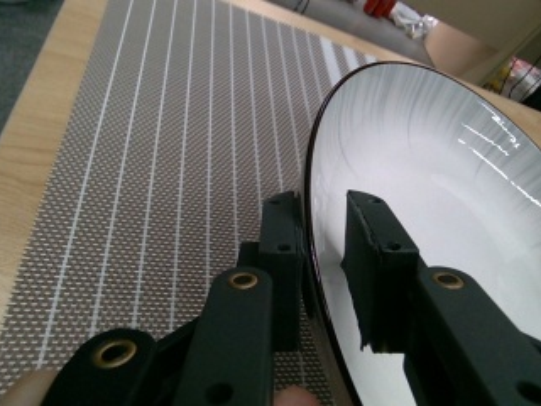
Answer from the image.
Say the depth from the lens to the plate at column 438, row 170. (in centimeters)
About 19.2 centimeters.

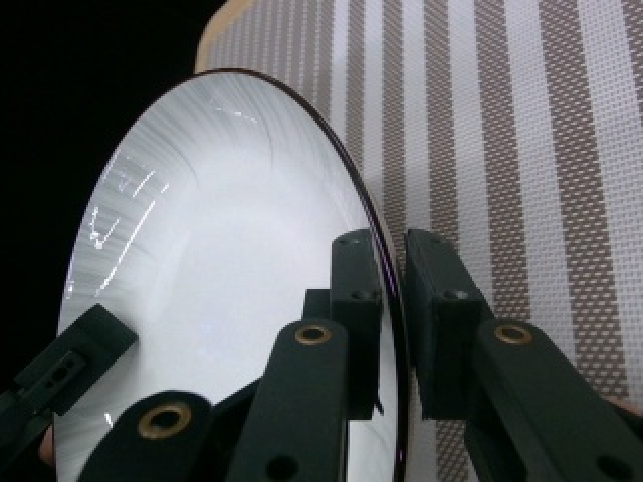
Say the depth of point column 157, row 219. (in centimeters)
About 20.2 centimeters.

